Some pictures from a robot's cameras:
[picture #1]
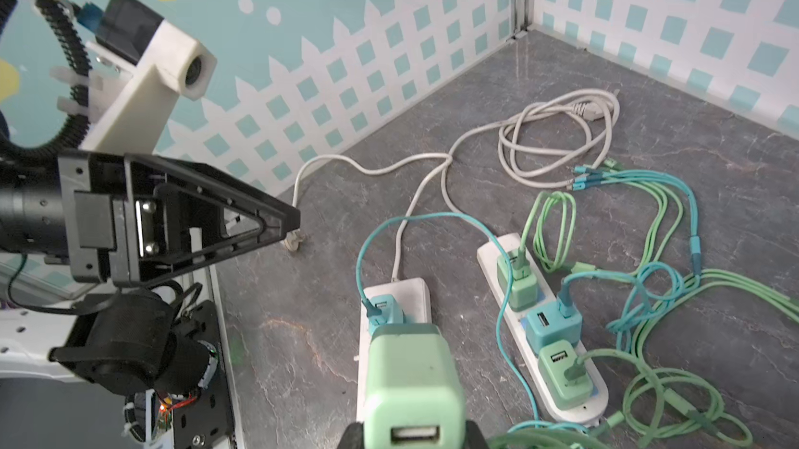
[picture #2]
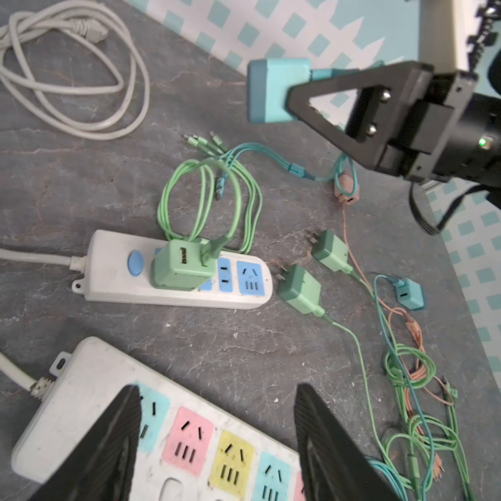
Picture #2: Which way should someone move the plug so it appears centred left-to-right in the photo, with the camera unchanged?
left
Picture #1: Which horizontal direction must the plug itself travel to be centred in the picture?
left
